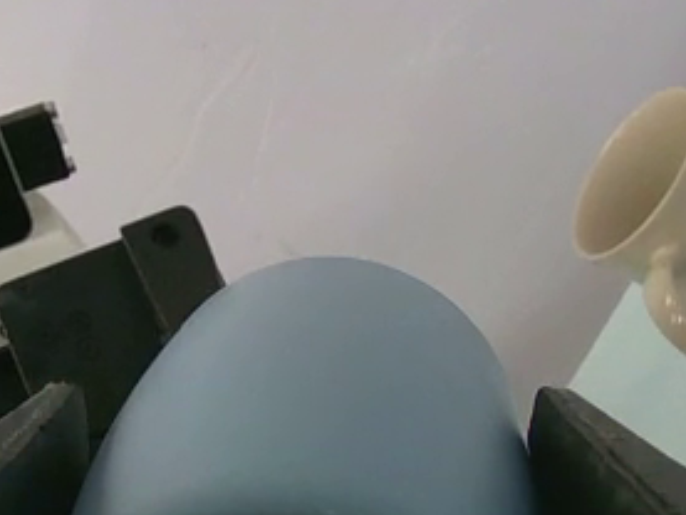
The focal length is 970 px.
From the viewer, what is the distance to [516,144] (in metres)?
0.758

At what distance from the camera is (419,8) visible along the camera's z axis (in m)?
0.725

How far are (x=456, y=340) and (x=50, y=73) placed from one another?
2.033 ft

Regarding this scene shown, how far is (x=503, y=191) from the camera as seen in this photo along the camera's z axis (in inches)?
30.18

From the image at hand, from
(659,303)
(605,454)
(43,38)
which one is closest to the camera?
(605,454)

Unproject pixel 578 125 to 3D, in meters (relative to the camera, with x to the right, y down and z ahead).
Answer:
(0.182, -0.102, 0.759)

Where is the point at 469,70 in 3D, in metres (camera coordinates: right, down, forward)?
(0.095, -0.141, 0.740)

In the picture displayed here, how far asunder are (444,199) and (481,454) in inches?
25.48

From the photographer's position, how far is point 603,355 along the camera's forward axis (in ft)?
2.308

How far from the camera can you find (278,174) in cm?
74.5

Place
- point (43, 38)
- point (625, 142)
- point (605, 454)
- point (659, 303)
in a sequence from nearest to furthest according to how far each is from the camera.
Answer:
point (605, 454) < point (659, 303) < point (625, 142) < point (43, 38)

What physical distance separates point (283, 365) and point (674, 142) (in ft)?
1.305

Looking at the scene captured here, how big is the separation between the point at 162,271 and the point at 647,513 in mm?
188

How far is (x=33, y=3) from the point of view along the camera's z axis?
694mm

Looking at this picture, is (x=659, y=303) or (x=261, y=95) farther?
(x=261, y=95)

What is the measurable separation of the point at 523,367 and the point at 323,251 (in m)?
0.195

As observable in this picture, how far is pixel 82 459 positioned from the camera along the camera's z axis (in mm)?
130

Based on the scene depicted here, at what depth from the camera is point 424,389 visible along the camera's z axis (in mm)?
130

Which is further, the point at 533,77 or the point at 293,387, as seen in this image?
the point at 533,77

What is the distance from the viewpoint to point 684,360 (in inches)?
23.87

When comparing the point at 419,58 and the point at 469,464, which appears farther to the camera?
the point at 419,58

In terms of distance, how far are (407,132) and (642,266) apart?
1.093 ft

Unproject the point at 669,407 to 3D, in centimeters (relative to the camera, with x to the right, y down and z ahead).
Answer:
(20.1, 9.2, 59.6)
